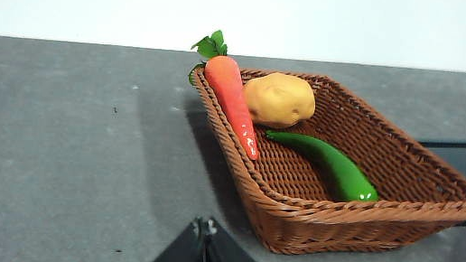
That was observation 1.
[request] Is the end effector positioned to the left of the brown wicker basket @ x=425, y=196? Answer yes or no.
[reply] Yes.
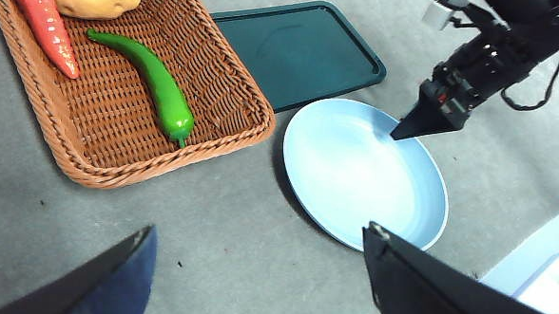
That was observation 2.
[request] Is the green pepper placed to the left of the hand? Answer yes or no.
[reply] Yes.
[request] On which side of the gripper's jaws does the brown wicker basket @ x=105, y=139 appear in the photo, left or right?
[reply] Left.
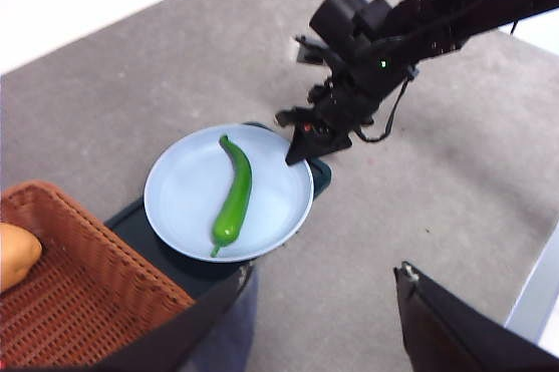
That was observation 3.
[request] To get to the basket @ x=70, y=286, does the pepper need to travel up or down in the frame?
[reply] Down.
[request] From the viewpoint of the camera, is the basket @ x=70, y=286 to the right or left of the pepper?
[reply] Left.
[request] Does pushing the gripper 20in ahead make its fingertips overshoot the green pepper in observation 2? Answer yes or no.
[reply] Yes.
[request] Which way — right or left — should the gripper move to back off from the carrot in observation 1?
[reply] Left.
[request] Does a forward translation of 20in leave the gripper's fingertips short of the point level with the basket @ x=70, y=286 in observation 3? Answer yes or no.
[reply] No.
